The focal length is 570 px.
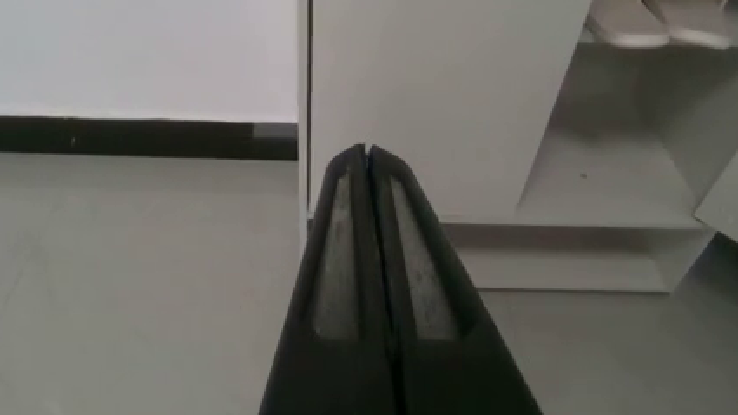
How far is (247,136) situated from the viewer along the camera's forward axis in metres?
0.810

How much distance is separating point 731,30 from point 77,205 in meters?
0.778

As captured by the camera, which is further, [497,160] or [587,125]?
[587,125]

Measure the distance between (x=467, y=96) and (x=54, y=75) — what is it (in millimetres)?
561

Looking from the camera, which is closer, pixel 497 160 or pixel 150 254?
pixel 497 160

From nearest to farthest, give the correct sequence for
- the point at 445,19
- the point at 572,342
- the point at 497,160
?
the point at 445,19, the point at 497,160, the point at 572,342

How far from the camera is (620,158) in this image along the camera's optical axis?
0.712m

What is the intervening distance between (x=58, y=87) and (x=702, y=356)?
87.0 centimetres

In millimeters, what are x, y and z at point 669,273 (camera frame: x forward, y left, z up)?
(721, -358, -78)

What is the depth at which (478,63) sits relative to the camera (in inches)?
19.05

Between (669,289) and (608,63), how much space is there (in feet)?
0.969

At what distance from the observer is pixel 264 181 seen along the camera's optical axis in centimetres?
80.6

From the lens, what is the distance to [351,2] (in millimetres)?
432

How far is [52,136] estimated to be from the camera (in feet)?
2.587

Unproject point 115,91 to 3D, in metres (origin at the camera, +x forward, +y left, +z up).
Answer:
(0.754, 0.348, 0.159)

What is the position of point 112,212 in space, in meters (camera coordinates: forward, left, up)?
(0.745, 0.346, -0.007)

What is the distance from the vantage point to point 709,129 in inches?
25.39

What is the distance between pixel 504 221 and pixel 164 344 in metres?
0.396

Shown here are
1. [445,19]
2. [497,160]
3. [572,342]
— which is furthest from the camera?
[572,342]

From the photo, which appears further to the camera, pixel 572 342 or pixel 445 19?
pixel 572 342

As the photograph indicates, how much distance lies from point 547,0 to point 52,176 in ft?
2.232

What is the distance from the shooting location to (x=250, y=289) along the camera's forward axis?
2.256 ft

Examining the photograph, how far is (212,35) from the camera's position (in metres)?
0.707
